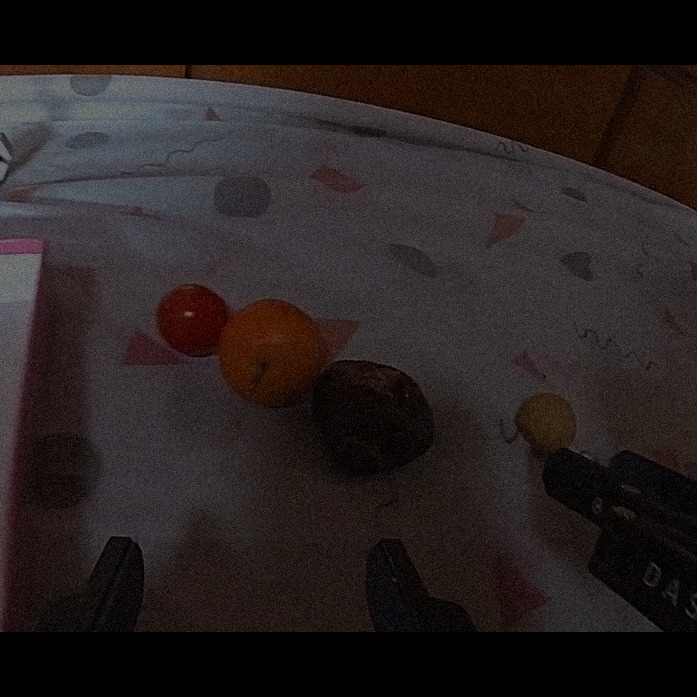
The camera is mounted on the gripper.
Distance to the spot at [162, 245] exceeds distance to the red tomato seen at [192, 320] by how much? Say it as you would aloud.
Six centimetres
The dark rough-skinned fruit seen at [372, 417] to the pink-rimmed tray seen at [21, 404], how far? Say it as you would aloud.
Twelve centimetres
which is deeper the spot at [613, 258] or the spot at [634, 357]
The spot at [613, 258]
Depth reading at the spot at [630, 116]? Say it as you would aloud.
Forty-seven centimetres
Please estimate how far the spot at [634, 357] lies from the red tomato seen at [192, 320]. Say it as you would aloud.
Twenty-seven centimetres
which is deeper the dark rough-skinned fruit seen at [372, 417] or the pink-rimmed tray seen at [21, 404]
The dark rough-skinned fruit
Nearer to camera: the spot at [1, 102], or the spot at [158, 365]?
The spot at [158, 365]
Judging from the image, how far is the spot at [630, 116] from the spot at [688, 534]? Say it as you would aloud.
Forty-nine centimetres
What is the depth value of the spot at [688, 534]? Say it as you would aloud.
Twelve centimetres
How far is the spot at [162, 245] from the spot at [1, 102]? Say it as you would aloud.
Twenty-one centimetres
